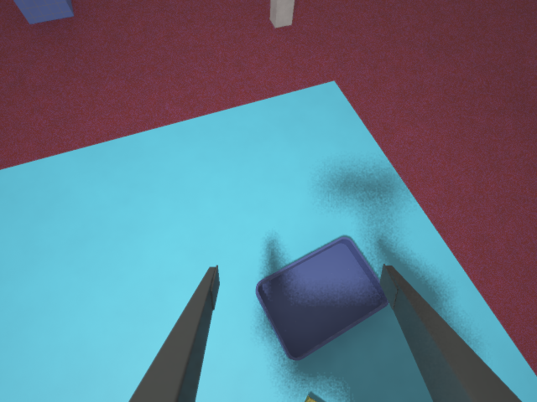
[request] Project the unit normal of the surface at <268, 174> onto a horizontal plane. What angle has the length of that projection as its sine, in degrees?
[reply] Around 0 degrees.
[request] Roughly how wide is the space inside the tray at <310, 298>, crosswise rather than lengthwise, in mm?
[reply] Around 76 mm.
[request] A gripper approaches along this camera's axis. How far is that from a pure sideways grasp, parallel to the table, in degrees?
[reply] Around 63 degrees.
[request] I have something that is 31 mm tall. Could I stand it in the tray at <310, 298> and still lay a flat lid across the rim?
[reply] No.
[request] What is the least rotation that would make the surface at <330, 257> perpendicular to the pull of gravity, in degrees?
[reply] Around 0 degrees.
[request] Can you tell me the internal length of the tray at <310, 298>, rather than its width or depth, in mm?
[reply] Around 112 mm.
